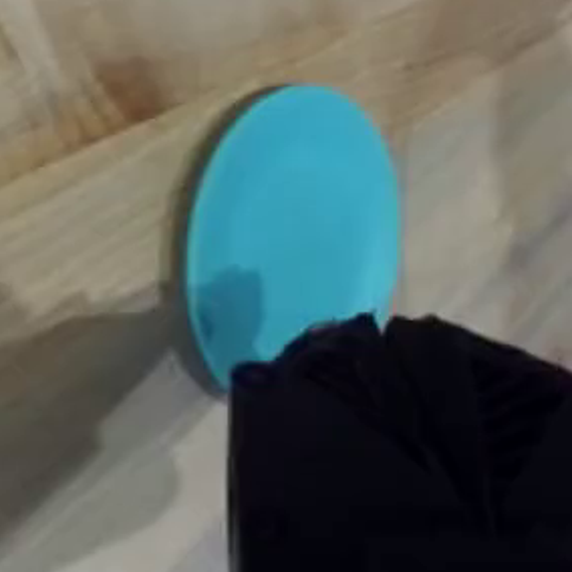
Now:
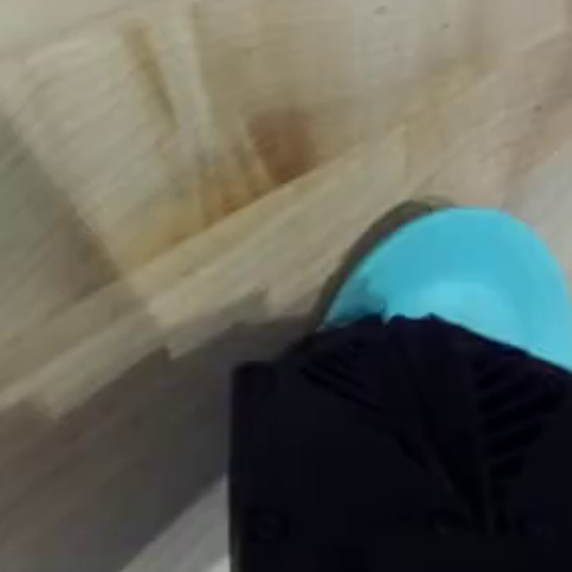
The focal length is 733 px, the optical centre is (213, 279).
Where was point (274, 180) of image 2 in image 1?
[129, 118]
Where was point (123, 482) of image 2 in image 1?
[12, 372]
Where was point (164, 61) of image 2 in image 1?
[4, 16]
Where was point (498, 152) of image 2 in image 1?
[370, 104]
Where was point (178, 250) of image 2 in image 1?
[39, 173]
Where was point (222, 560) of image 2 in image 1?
[125, 458]
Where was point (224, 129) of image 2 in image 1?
[71, 73]
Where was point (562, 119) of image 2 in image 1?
[441, 78]
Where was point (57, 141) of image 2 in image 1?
out of view
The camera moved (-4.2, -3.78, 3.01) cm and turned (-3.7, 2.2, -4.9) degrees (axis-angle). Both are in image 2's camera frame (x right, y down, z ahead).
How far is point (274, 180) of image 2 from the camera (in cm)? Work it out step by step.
Same point in image 1: (129, 118)
Lens distortion: small
Corrected for the turn = (129, 118) rotated by (3.7, -2.2, 4.9) degrees = (115, 59)
Parallax in x = 115 - 274 = -159 px
Pixels from centre = 115 - 213 = -98 px
Depth = (focal length × move right - pixels from centre × move ahead) / parallax = (733 × (-4.2) - (-98) × 3.01) / (-159) = (-3078.6 - (-294.98)) / (-159) = -2783.62 / (-159) = 17.5 cm
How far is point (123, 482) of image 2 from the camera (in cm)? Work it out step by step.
Same point in image 1: (12, 372)
Lens distortion: small
Corrected for the turn = (12, 372) rotated by (3.7, -2.2, 4.9) degrees = (-23, 306)
Parallax in y = 306 - 482 = -176 px
Pixels from centre = 306 - 279 = 27 px
Depth = (focal length × move down - pixels from centre × move ahead) / parallax = (733 × (-3.78) - 27 × 3.01) / (-176) = (-2770.74 - 81.27) / (-176) = -2852.01 / (-176) = 16.2 cm
